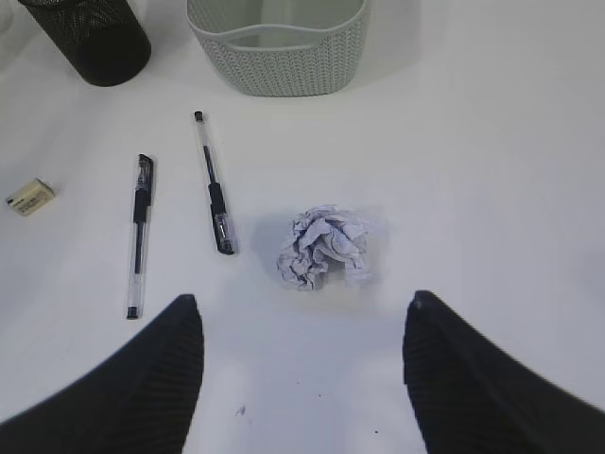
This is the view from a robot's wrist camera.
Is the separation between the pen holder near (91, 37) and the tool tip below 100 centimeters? yes
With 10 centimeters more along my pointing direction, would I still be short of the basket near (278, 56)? yes
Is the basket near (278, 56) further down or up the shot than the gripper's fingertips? In the shot, the basket near (278, 56) appears further up.
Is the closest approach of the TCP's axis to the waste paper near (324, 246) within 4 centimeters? no
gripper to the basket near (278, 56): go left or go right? Left, as far as I can tell.
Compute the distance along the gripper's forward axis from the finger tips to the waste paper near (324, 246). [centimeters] That'd be 19.1 centimeters.
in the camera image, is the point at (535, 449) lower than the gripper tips Yes.
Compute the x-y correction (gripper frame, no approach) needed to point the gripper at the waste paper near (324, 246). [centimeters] Move 2.1 centimeters right and 8.9 centimeters down.
